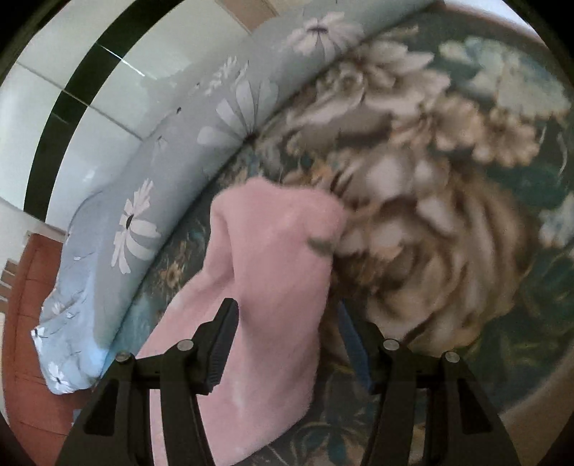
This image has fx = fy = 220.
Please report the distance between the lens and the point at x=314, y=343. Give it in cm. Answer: Around 12.7 cm
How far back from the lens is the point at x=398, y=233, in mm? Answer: Around 132 mm
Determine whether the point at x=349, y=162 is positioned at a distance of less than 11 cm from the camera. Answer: No
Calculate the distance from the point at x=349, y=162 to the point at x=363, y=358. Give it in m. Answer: Around 0.154 m
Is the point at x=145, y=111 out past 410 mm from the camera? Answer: Yes
